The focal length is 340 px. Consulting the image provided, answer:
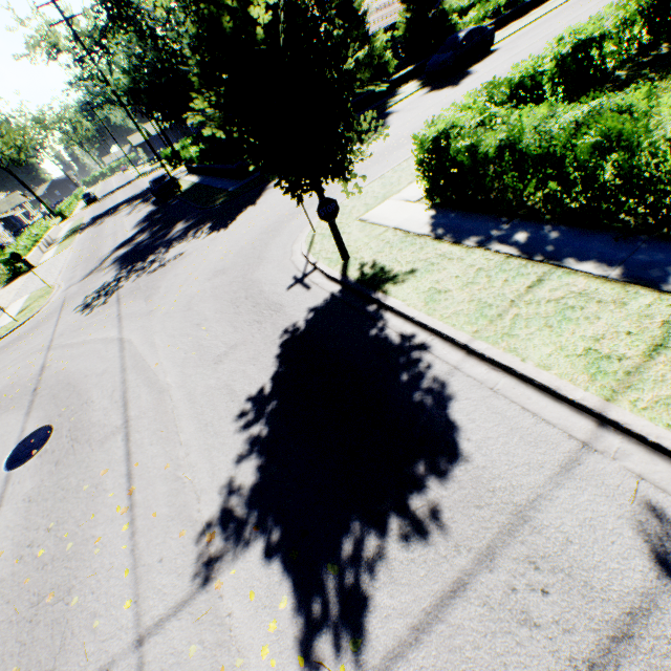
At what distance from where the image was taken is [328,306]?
724 centimetres

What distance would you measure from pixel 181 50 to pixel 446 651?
31.0 metres

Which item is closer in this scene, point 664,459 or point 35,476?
point 664,459

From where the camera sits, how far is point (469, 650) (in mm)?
2760

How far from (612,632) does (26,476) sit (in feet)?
31.2

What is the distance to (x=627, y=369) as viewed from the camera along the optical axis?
3812 millimetres

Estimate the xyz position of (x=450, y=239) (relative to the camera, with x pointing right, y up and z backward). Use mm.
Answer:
(2447, 2045, -7152)

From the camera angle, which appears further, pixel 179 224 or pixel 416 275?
pixel 179 224

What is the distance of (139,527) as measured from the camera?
4863 mm

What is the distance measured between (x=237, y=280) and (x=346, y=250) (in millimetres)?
3765

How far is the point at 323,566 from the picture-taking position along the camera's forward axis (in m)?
3.61

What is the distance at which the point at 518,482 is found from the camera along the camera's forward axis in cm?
351

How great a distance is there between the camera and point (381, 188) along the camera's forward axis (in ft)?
35.7

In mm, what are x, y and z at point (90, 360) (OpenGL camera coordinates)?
(-7183, -723, -9844)

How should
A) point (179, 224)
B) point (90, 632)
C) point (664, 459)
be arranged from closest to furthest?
point (664, 459), point (90, 632), point (179, 224)

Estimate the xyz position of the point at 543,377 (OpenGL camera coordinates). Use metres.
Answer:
(2.55, -0.52, -4.11)

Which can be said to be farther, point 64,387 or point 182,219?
point 182,219

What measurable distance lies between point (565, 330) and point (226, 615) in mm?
5312

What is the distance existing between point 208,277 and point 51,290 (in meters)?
13.4

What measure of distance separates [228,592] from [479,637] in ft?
8.63

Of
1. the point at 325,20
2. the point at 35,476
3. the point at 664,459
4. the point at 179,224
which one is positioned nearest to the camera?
the point at 664,459

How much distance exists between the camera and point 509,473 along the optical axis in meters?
3.60

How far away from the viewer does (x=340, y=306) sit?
7082mm
